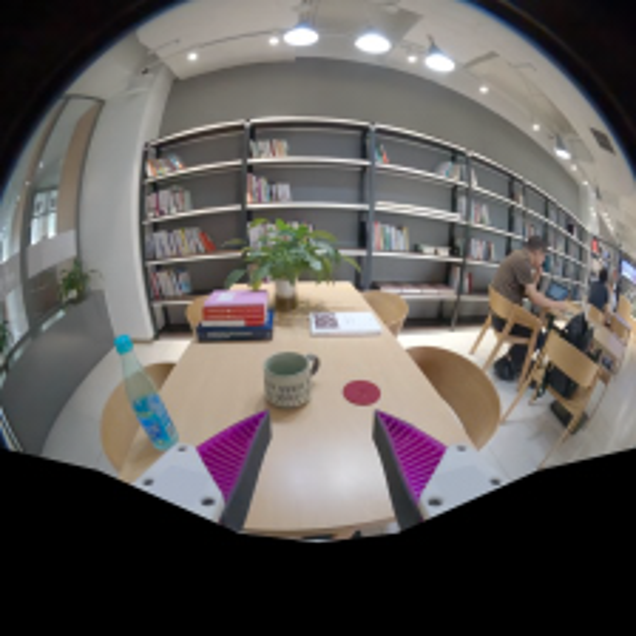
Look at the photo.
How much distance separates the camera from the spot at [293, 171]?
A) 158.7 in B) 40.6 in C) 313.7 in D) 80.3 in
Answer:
D
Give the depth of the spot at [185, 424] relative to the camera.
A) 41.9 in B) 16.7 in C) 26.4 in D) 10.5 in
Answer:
B
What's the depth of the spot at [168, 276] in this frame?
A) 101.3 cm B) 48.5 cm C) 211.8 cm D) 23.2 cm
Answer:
C
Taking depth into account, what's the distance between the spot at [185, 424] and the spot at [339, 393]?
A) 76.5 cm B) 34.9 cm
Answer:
B
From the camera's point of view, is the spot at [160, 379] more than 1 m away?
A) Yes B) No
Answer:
B
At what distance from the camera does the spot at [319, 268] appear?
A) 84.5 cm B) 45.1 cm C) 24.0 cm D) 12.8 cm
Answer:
A
